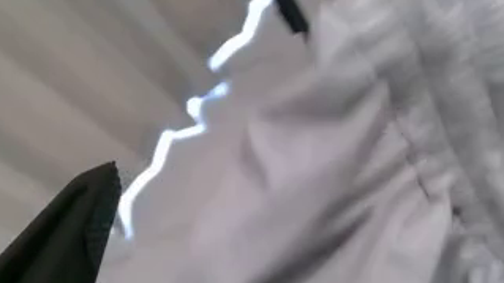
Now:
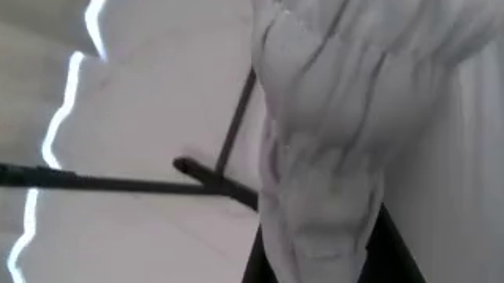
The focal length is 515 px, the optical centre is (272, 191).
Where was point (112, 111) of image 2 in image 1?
out of view
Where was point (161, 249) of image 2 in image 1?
out of view
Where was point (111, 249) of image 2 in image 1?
out of view
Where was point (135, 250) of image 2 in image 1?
out of view
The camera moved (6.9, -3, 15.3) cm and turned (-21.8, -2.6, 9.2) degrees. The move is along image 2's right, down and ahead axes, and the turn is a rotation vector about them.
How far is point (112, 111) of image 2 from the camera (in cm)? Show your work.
In image 1: out of view, so can't triangulate
Depth by eye ≈ 139.4 cm
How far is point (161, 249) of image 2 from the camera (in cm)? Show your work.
In image 1: out of view, so can't triangulate
Depth by eye ≈ 128.9 cm
